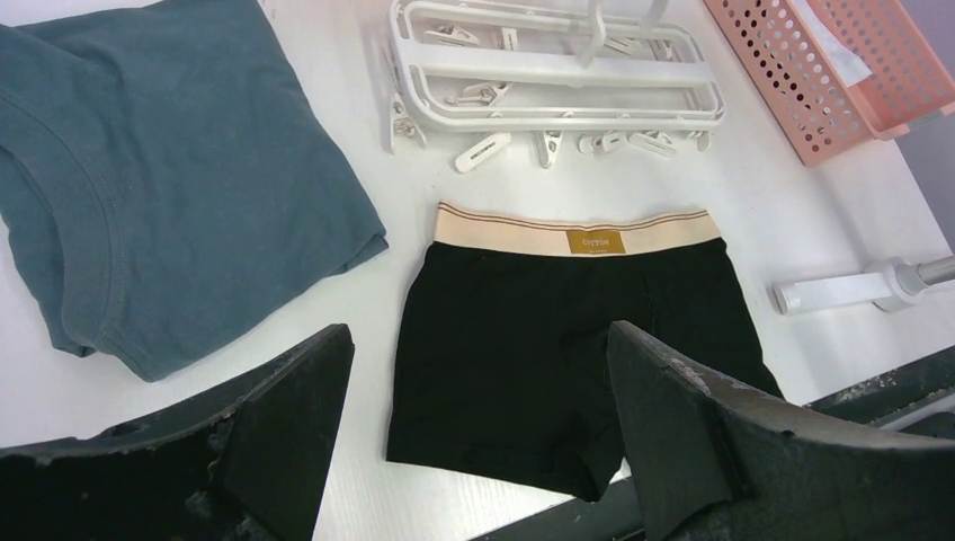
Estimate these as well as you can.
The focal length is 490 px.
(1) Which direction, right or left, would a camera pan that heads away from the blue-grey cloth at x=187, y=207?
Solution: Right.
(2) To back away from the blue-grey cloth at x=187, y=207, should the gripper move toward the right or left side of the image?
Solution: Right.
